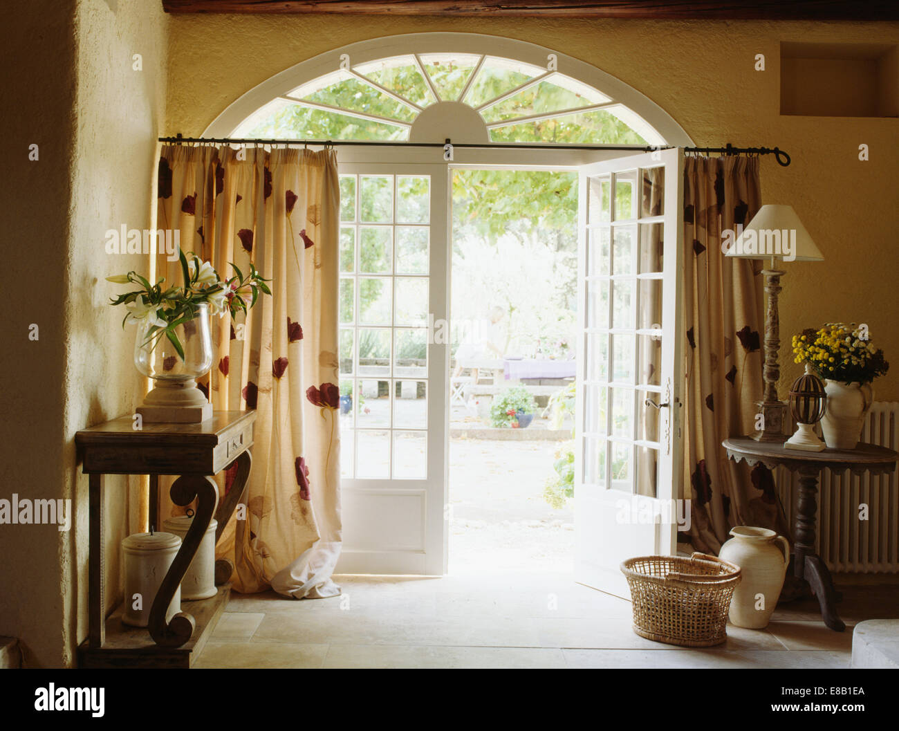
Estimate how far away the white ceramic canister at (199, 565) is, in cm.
357.2
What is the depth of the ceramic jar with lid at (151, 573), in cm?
319.9
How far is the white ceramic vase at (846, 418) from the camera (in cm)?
369.9
